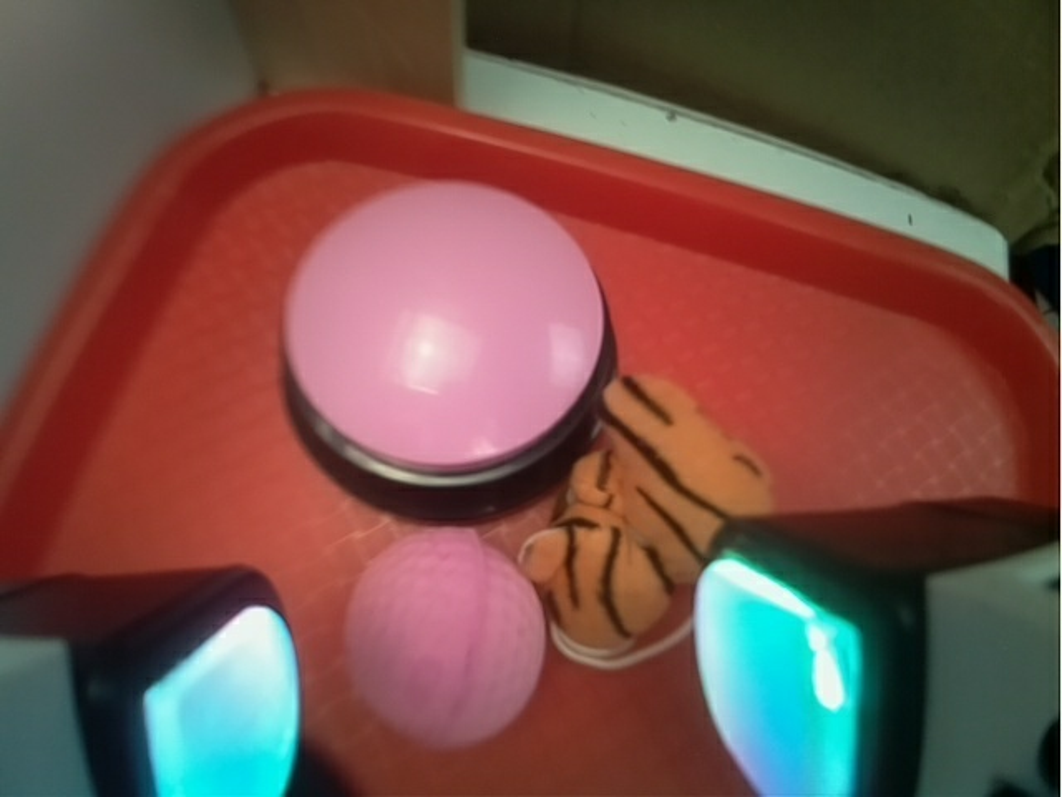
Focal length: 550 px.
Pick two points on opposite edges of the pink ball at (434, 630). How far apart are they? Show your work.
Physical span ~ 4.2 cm
Endpoints: (365, 568), (522, 708)
Apparent span = sqrt((522 - 365)**2 + (708 - 568)**2) = 210 px
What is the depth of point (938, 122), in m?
0.17
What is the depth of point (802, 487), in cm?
14.9
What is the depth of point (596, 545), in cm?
11.1
